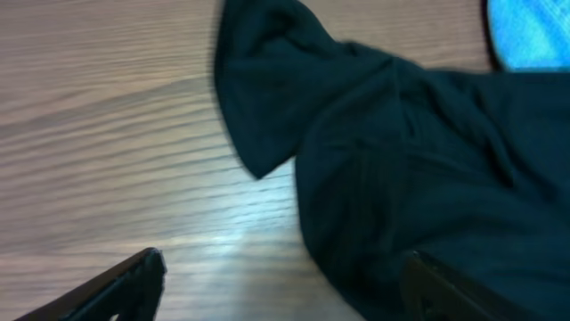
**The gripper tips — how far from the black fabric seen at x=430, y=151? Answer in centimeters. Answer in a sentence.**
Distance from the claw tips to the black fabric seen at x=430, y=151 is estimated at 14.5 cm.

